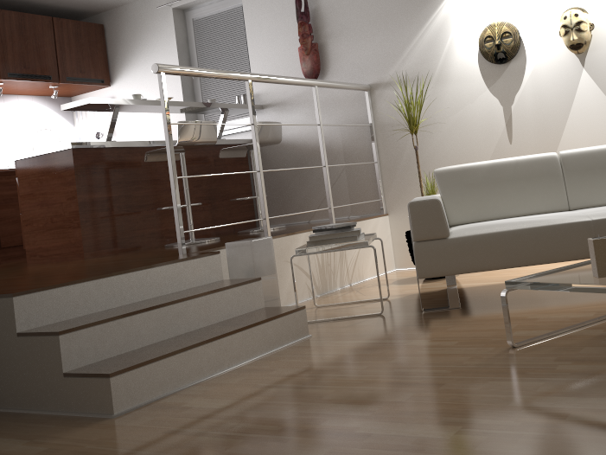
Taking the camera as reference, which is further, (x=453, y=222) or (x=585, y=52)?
(x=585, y=52)

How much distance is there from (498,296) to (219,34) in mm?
4063

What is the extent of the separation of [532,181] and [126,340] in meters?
2.42

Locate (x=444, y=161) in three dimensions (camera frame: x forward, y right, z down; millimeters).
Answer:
(5693, 1079, -502)

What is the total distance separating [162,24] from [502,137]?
3.57 m

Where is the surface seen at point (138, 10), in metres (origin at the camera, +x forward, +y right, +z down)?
(7.37, -1.62, -2.13)

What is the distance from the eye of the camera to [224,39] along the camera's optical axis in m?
6.98

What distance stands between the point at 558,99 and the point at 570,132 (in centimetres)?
25

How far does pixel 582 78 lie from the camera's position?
16.5ft

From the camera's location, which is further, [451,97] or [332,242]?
[451,97]

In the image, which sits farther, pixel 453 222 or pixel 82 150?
pixel 82 150

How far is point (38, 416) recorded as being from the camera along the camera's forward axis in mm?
2943

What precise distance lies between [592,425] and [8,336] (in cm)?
219

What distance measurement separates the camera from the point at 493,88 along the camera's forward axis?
540 centimetres

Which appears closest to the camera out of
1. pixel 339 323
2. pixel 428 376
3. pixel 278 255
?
pixel 428 376

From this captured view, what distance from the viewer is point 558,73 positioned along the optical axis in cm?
512

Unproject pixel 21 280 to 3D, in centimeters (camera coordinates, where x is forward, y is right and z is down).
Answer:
(380, -136, 25)

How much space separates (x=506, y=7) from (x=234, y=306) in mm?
3087

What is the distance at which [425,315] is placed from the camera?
12.7 ft

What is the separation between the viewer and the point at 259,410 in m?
2.57

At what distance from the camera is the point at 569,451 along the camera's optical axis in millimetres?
1803

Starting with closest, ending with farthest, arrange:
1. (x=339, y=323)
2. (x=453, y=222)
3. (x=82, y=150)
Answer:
(x=339, y=323)
(x=453, y=222)
(x=82, y=150)

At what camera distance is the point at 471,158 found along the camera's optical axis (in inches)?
219
